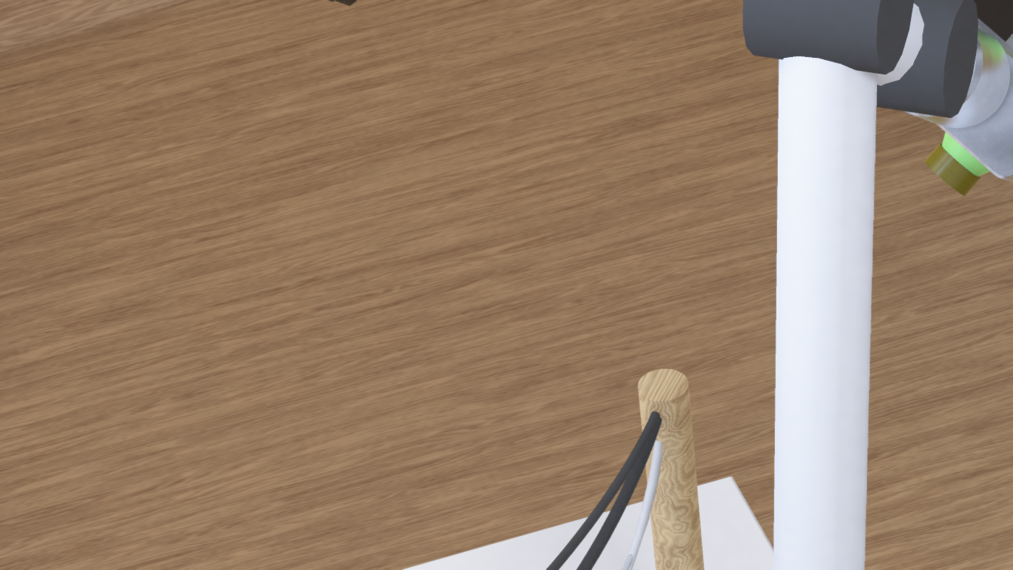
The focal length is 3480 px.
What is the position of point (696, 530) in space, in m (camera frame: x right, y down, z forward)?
(0.112, 0.144, 2.046)

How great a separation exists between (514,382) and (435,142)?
454mm

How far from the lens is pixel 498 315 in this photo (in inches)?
147.38

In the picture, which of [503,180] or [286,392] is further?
[503,180]

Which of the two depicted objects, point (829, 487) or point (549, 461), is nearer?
point (829, 487)

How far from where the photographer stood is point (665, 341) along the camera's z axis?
368.0cm

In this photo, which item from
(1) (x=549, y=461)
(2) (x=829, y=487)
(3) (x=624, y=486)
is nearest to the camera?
(2) (x=829, y=487)

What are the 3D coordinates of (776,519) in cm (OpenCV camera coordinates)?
(13.2, 11.4, 169.9)

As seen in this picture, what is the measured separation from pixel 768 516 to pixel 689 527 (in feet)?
4.660

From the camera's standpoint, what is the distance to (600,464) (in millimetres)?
3534

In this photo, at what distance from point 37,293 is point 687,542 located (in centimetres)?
191.9

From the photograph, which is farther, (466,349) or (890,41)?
(466,349)

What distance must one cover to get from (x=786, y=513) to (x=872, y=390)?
1.913 m

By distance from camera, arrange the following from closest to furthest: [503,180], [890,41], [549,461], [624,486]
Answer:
[890,41] < [624,486] < [549,461] < [503,180]

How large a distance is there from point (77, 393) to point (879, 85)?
2176 mm

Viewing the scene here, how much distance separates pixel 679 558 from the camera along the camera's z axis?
2.051 m

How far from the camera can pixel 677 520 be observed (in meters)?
2.033

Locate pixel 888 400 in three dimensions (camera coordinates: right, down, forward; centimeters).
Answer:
(39.2, 11.8, 356.9)

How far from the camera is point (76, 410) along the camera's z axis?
3685mm

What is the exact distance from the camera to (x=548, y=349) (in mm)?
3688

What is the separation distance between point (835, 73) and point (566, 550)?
410mm

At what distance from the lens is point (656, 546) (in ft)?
6.740

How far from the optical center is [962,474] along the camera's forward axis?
136.55 inches
